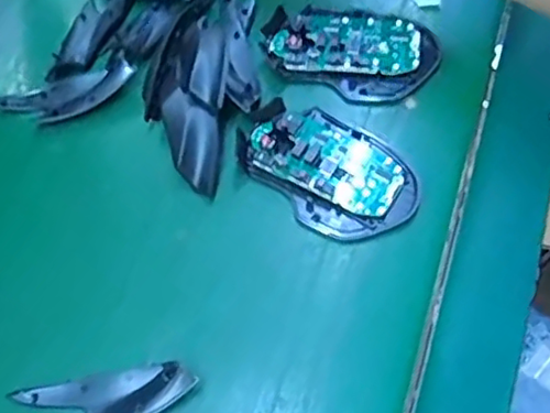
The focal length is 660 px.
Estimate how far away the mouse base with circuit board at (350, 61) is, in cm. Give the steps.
Opposite edges: (260, 45), (440, 61)
True size ≈ 12.2 cm
Apparent size = √((440 - 260)² + (61 - 45)²) = 181 px
Distance = focal length × true size / apparent size = 660 × 12.2 / 181 = 44.5 cm
